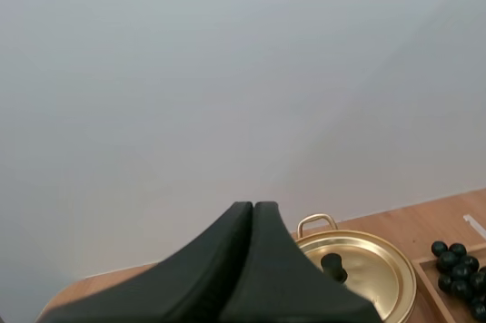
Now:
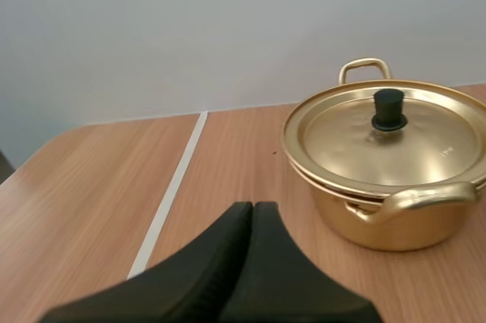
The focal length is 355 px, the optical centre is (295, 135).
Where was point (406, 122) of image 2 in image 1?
[346, 275]
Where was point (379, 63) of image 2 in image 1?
[325, 216]
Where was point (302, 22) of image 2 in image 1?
[265, 178]
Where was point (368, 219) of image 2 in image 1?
out of view
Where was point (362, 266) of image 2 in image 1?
out of view
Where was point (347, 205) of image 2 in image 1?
out of view
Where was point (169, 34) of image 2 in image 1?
[159, 198]
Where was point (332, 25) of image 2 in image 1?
[289, 178]
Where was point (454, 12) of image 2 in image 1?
[380, 158]
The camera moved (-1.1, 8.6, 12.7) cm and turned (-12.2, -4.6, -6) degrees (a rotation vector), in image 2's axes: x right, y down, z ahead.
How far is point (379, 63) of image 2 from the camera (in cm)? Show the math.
Same point in image 1: (325, 216)
Lens distortion: small
Corrected for the turn = (325, 216) rotated by (12.2, 4.6, 6) degrees = (348, 144)
Disparity in y = 144 − 63 = 81 px
Pixels from centre = 144 − 135 = 9 px
Depth = (focal length × move down − pixels from centre × move ahead) ÷ disparity = (355 × 8.6 − 9 × 12.7) ÷ 81 = (3053 − 114.3) ÷ 81 = 2938.7 ÷ 81 = 36.3 cm
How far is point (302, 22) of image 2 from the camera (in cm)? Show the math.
Same point in image 1: (265, 178)
Lens distortion: small
Corrected for the turn = (265, 178) rotated by (12.2, 4.6, 6) degrees = (293, 100)
Disparity in y = 100 − 22 = 78 px
Pixels from centre = 100 − 135 = -35 px
Depth = (focal length × move down − pixels from centre × move ahead) ÷ disparity = (355 × 8.6 − (-35) × 12.7) ÷ 78 = (3053 − (-444.5)) ÷ 78 = 3497.5 ÷ 78 = 44.8 cm
